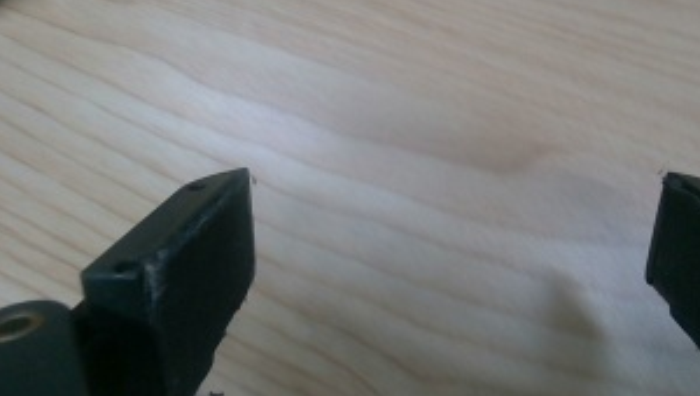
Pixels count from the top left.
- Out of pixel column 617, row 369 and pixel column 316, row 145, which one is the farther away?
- Pixel column 316, row 145 is more distant.
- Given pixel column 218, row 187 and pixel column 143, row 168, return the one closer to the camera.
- Pixel column 218, row 187, it seems.
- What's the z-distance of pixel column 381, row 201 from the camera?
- That's 12.9 centimeters.
